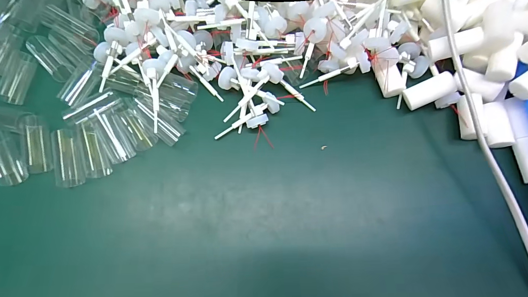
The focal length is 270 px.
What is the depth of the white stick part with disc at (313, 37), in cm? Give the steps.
Opposite edges: (306, 21), (302, 78)
Real span ≈ 5.2 cm
Apparent span = √((306 - 302)² + (78 - 21)²) = 57 px
Depth = focal length · real span / apparent span = 270 · 5.2 / 57 = 24.6 cm
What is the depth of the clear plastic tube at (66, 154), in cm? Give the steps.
Opposite edges: (63, 128), (71, 187)
Real span ≈ 5.3 cm
Apparent span = √((71 - 63)² + (187 - 128)²) = 60 px
Depth = focal length · real span / apparent span = 270 · 5.3 / 60 = 23.9 cm
